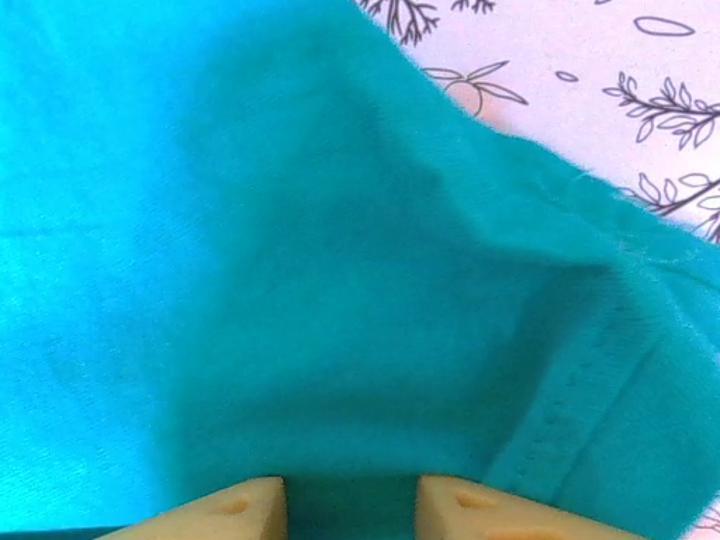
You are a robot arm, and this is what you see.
If I'm the end effector, what's the offset to the cloth @ x=210, y=251 from my fingertips? Use millimeters. Roughly is fine.
24 millimetres left, 39 millimetres up, 18 millimetres forward.
